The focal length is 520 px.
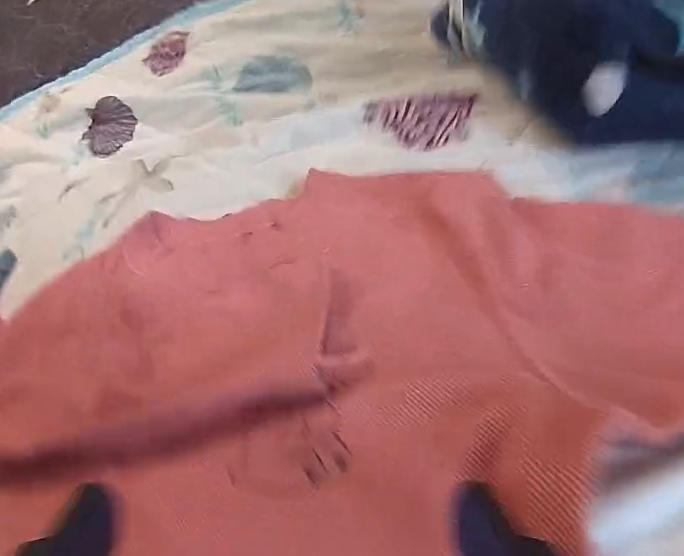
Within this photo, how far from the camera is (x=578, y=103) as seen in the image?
0.268 metres

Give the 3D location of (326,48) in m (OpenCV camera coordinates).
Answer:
(-0.014, -0.301, 0.638)

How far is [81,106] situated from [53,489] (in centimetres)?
69.9

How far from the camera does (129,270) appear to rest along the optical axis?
324 mm

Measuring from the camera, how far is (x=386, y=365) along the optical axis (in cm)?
20.8

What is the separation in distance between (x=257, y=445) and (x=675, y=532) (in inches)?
6.29

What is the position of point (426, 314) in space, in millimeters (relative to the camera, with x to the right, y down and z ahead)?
(37, 15, 223)

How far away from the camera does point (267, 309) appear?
25.5 cm

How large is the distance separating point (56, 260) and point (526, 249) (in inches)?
14.34

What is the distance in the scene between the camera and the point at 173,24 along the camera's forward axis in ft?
2.454

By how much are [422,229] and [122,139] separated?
57.3 centimetres

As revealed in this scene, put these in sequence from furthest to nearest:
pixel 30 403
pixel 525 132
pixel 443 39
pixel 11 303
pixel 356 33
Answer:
pixel 356 33
pixel 443 39
pixel 11 303
pixel 525 132
pixel 30 403

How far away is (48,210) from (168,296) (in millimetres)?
348

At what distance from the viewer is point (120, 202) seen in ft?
1.383

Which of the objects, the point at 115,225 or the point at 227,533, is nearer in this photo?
the point at 227,533

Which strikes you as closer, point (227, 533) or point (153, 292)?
point (227, 533)

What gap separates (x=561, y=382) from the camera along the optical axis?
179 mm

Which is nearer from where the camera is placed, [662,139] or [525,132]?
[662,139]

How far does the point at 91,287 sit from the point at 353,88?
1.327 ft

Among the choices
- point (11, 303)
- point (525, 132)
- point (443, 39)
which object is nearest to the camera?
point (525, 132)

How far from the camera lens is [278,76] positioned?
640 millimetres

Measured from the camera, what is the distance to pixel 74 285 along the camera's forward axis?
339mm

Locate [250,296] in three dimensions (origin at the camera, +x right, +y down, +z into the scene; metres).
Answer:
(-0.047, 0.009, 0.267)
